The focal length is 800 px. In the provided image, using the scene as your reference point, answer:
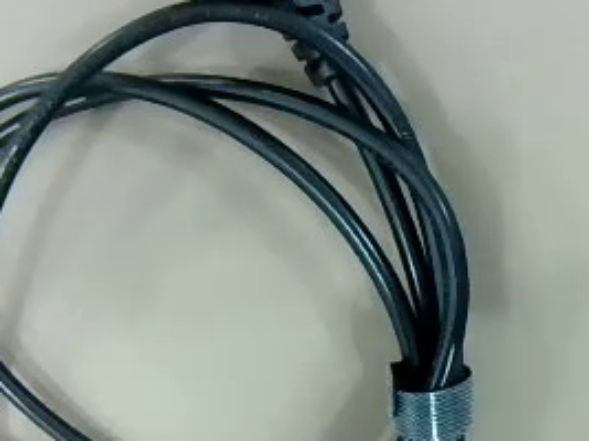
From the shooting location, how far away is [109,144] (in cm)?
21.4

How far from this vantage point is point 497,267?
0.668ft

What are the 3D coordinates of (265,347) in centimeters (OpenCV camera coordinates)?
(-0.8, 3.3, 21.1)

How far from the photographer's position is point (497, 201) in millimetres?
203

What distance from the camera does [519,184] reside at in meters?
0.202

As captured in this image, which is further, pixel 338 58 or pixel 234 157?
pixel 234 157

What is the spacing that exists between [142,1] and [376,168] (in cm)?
8.0

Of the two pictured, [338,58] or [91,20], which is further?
[91,20]

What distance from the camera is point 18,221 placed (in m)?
0.218

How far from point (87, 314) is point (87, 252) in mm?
17

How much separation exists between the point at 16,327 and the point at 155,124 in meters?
0.070

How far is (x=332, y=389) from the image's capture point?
0.210m

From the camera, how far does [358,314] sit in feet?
0.683

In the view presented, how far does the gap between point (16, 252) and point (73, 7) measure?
0.069 meters

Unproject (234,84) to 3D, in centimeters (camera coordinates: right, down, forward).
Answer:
(-1.5, -3.4, 20.0)

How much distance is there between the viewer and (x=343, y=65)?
186 millimetres
